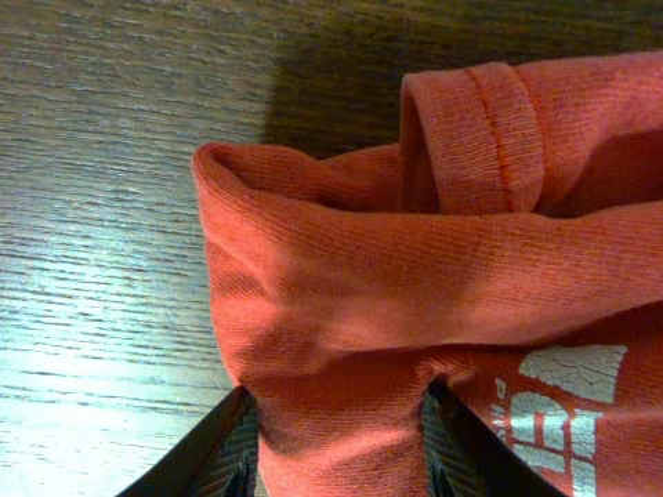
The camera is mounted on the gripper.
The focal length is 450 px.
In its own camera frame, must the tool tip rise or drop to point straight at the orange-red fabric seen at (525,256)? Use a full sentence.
In the wrist camera image, pointing straight at the orange-red fabric seen at (525,256) requires the gripper to move up.

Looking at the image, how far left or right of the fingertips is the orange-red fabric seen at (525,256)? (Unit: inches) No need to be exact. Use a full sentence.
Lining my fingers up with the orange-red fabric seen at (525,256) takes a sideways move of 1 in to the right.

